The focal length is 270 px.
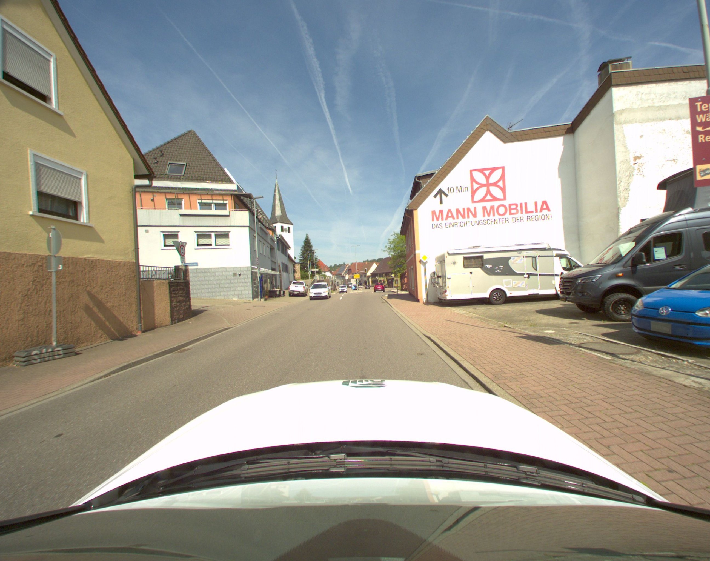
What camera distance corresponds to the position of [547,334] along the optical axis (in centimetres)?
592

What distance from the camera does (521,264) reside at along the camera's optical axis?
13.0 metres

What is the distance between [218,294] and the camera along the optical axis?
2010 centimetres

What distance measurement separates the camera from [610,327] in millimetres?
5554

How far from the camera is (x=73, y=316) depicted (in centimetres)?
688

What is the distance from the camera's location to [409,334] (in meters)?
7.47

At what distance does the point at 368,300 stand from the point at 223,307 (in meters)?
10.1

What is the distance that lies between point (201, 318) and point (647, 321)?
1439 centimetres

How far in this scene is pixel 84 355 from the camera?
631 cm

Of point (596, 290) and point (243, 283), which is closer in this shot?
point (596, 290)

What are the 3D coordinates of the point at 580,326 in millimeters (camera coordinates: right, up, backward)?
(5573, -1188, -6726)

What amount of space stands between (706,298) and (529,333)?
8.60 feet

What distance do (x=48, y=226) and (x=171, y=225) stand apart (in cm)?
1438

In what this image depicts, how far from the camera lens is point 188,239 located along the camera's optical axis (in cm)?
1958

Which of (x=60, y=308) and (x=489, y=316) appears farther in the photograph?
(x=489, y=316)

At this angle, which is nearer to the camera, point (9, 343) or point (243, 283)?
point (9, 343)

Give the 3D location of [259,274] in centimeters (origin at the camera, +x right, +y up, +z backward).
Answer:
(-796, 36, -2098)

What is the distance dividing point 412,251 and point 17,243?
55.0ft

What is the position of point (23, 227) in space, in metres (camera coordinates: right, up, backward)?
(-7.51, 1.14, -5.92)

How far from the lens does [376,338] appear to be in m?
7.07

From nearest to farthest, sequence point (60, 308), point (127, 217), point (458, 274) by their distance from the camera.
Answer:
point (60, 308), point (127, 217), point (458, 274)

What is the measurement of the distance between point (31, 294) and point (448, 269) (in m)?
13.5

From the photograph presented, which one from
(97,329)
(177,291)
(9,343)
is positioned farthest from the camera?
(177,291)
